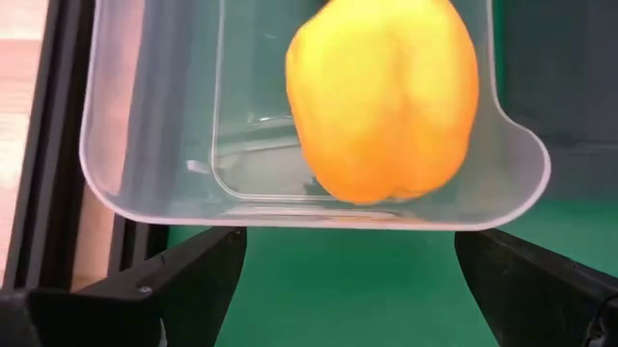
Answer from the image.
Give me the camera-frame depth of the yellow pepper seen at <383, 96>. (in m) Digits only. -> 0.092
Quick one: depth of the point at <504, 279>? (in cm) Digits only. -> 7.9
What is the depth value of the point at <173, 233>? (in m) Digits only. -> 0.178
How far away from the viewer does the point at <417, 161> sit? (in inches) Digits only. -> 3.9
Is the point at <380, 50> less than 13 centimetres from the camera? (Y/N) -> Y
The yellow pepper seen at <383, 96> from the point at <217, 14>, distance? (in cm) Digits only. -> 15.2
